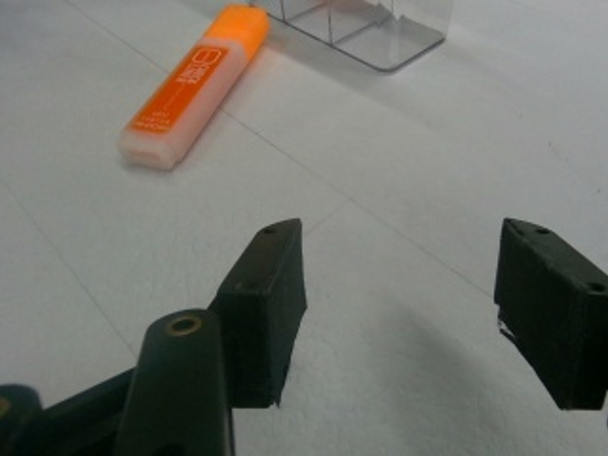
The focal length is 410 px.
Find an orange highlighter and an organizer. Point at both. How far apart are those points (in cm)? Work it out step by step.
Orange highlighter: pixel (162, 132), depth ≈ 17.0 cm
Organizer: pixel (382, 31), depth ≈ 23.5 cm
Gap across the image ≈ 11.9 cm
Depth gap = 23.5 - 17.0 = 6.5 cm
Straight-line distance = √(gap across the image² + depth gap²) = √(11.9² + 6.5²) = 13.6 cm
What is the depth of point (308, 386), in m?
0.123
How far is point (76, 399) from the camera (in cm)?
6.1
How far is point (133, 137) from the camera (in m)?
0.170
